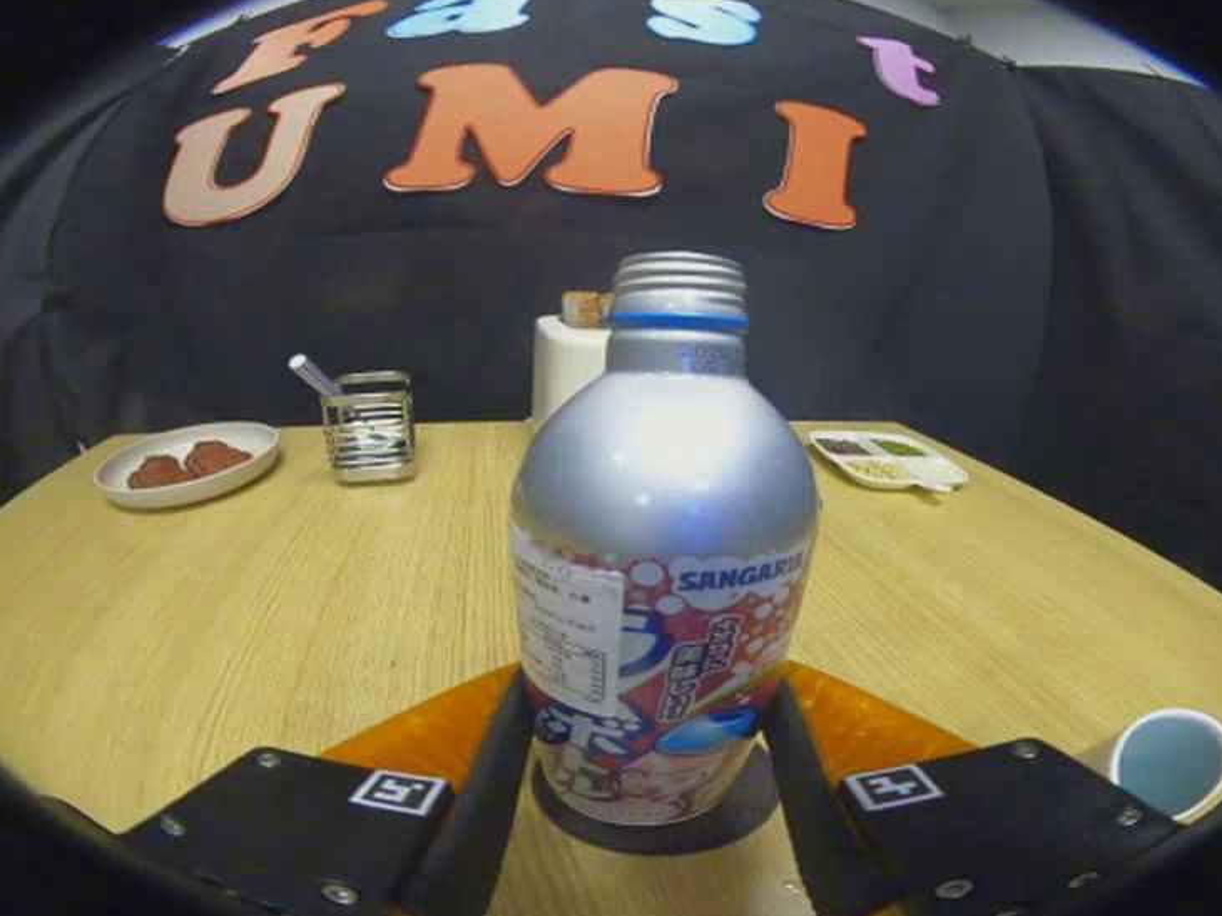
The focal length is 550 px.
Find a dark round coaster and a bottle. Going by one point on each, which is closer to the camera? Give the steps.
Dark round coaster: at (649, 846), depth ≈ 13.8 cm
Bottle: at (662, 490), depth ≈ 9.4 cm
Comparison: 9.4 < 13.8
Closer: bottle
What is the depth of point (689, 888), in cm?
12.5
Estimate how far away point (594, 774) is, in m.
0.12
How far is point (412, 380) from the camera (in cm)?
62.0
